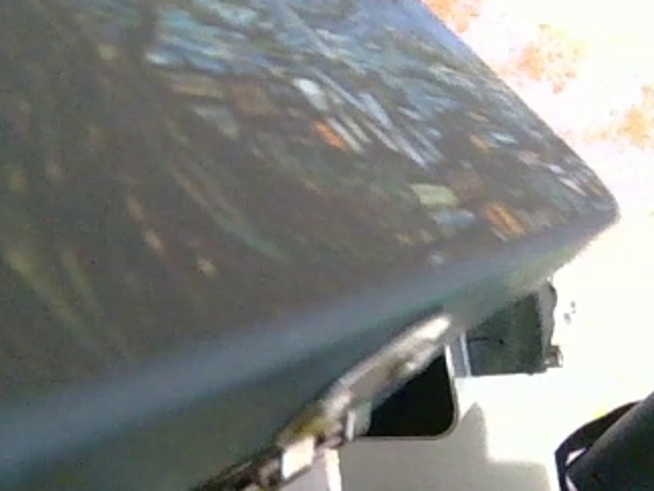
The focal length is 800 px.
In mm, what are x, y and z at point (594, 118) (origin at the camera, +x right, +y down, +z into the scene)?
(207, -97, 660)

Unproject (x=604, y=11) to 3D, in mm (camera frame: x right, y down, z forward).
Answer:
(216, -182, 674)

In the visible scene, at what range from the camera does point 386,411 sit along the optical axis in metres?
0.174

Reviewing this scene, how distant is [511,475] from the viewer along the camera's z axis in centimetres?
17.2

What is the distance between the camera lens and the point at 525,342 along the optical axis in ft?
0.564

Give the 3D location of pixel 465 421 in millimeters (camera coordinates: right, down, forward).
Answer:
(30, 38, 172)

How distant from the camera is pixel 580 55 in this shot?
2.203ft

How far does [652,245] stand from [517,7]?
0.223m

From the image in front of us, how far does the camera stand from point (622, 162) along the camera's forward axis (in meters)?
0.648

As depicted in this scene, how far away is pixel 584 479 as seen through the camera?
0.230 meters

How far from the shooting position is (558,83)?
67.2cm

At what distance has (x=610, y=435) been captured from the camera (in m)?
0.237

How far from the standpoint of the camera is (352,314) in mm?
65
